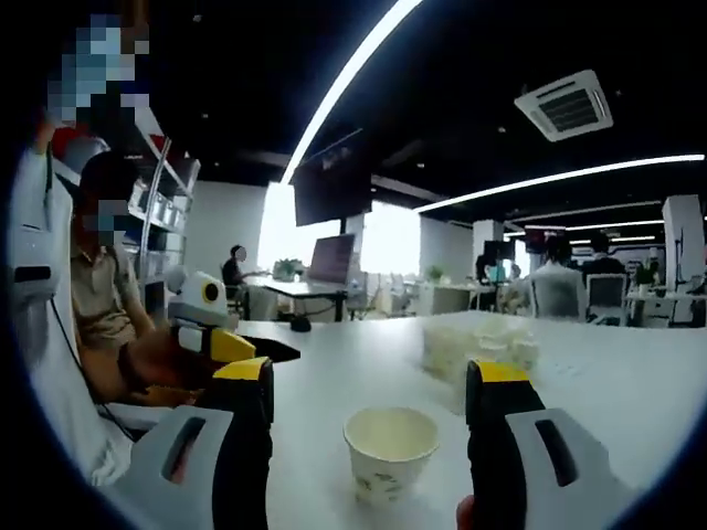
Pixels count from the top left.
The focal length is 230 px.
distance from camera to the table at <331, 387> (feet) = 1.2
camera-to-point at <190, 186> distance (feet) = 8.8
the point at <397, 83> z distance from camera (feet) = 7.0
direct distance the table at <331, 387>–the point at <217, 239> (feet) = 16.9
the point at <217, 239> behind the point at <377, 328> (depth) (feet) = 11.5
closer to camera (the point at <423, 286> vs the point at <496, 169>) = point at <496, 169>
